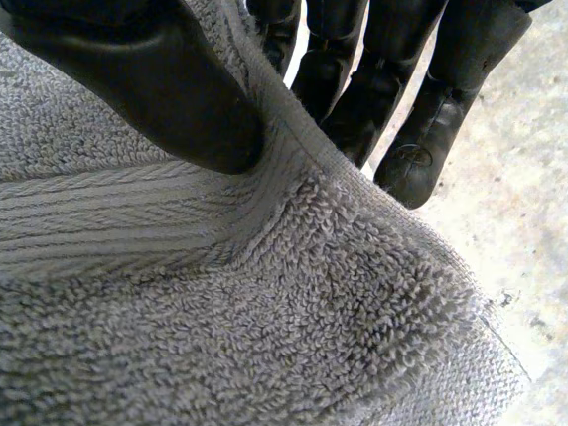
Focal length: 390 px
Camera-to-spot at (506, 177) range in millimetres? Tell me briefly.
Answer: Close to 479 mm.
I need the actual distance from the spot at (546, 402) to the spot at (481, 122), not the on-screen one. [millimetres] Tell me briefly.
Answer: Somewhere around 348 mm.
depth of the spot at (527, 134)
[millimetres] Tell me briefly.
Answer: The depth is 465 mm.
how far away is the spot at (481, 122) from the camera in this shot
[millimetres] Tell me briefly.
Answer: Roughly 492 mm.
Along the viewing direction, how far away is the spot at (526, 168) in millimetres? Tell me briefly.
Answer: Approximately 467 mm.
What's the depth to the spot at (546, 402) in millimetres? Tell me briefly.
Answer: Roughly 465 mm.
From where this photo was taken, how far away is the spot at (485, 121) in millimetres? Tell me briefly.
Answer: Roughly 490 mm.
What's the camera's distance to the spot at (547, 268) in millimetres? Tell me briefly.
Answer: 459 mm.
